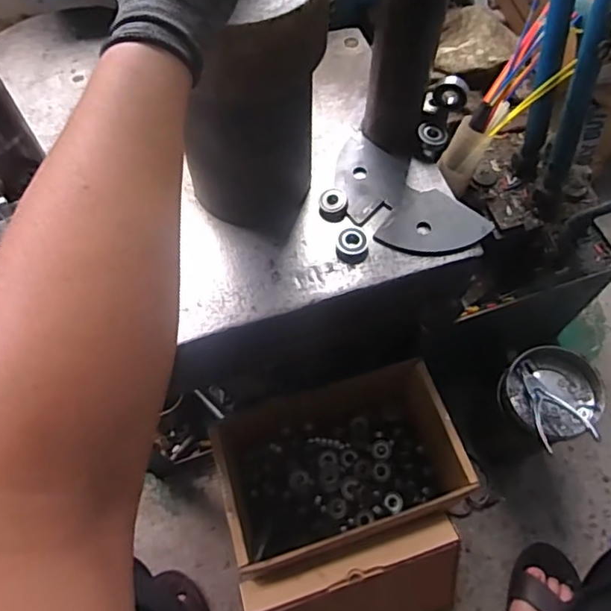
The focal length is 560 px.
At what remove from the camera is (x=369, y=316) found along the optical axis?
0.941 meters

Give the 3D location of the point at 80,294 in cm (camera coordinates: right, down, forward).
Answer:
(-9.2, -0.5, 23.3)

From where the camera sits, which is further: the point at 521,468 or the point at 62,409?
the point at 521,468

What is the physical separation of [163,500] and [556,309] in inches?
27.59

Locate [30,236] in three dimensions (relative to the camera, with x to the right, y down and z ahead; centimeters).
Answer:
(-11.8, -3.0, 24.4)

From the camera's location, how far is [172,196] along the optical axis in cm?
30.9

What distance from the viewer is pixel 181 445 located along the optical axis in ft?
3.034

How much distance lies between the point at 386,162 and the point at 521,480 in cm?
59.4

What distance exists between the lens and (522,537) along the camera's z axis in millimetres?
890

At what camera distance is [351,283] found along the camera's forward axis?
0.575 metres

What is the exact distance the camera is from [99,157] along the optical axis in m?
0.266

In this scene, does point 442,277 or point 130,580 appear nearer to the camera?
point 130,580

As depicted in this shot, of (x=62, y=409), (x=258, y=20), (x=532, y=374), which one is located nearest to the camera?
(x=62, y=409)

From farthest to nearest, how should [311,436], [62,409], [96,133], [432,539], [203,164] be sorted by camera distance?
[311,436] > [432,539] > [203,164] > [96,133] > [62,409]

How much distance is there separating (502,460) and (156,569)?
0.569 meters

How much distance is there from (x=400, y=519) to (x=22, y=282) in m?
0.620

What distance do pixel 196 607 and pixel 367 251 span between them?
1.952 ft

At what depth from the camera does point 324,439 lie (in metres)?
0.894

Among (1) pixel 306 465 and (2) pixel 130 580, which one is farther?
(1) pixel 306 465

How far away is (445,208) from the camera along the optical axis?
603mm

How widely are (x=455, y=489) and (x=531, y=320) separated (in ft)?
1.091

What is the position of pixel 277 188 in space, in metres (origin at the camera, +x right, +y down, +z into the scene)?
(-0.027, -0.117, 0.551)

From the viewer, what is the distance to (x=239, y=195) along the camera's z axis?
0.555m
